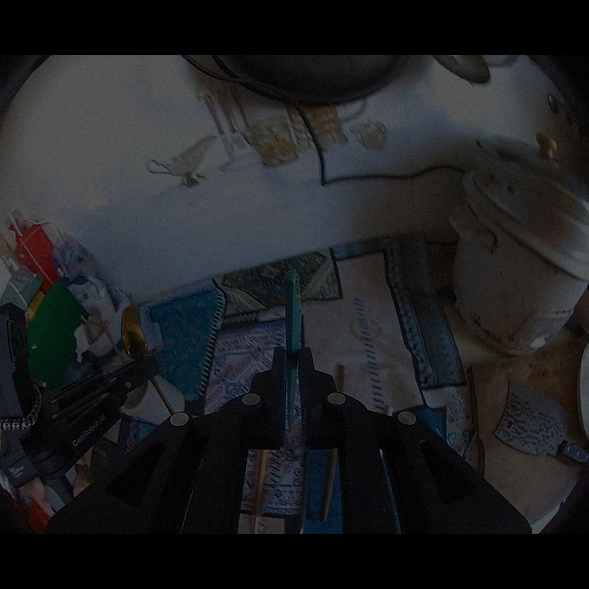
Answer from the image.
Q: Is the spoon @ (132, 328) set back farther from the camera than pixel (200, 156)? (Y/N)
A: N
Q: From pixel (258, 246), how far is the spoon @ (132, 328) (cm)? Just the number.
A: 28.6
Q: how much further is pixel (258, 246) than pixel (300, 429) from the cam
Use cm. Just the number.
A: 13.1
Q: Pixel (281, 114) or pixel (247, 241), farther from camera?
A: pixel (247, 241)
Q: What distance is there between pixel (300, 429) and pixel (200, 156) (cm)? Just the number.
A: 42.1
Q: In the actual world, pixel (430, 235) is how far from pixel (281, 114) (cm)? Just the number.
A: 32.7
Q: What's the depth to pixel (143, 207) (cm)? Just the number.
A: 33.6
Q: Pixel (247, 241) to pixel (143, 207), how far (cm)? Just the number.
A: 21.6
